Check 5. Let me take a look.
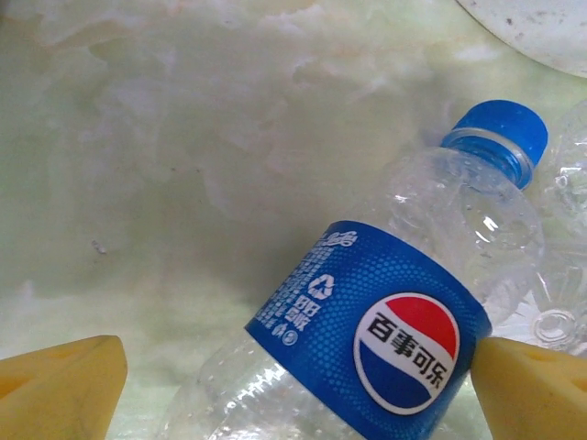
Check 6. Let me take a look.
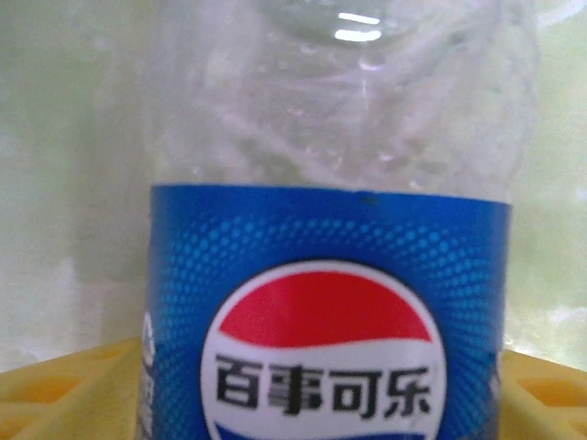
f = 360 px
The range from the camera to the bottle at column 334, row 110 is 8.8 centimeters.
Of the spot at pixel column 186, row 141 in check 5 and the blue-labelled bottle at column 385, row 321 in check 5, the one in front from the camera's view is the blue-labelled bottle at column 385, row 321 in check 5.
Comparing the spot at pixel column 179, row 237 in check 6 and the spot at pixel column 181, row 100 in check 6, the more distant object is the spot at pixel column 181, row 100 in check 6.
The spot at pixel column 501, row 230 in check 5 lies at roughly 9.8 centimeters from the camera.
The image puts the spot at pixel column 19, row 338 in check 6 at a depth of 9.1 centimeters.
